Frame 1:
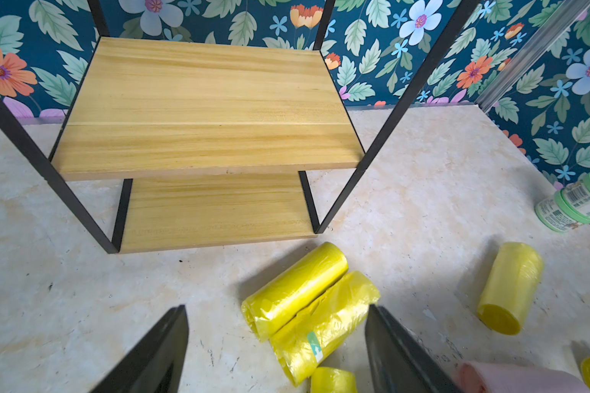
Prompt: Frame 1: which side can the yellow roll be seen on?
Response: right

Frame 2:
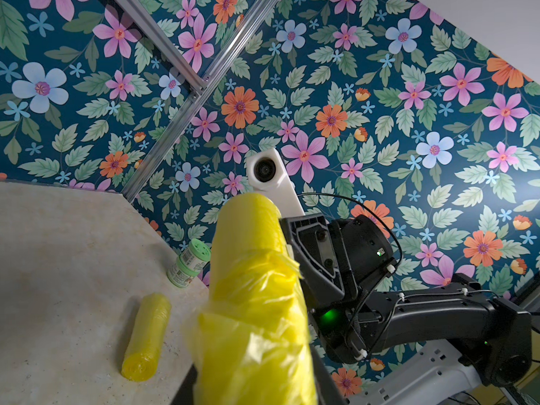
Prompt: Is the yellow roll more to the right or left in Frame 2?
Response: left

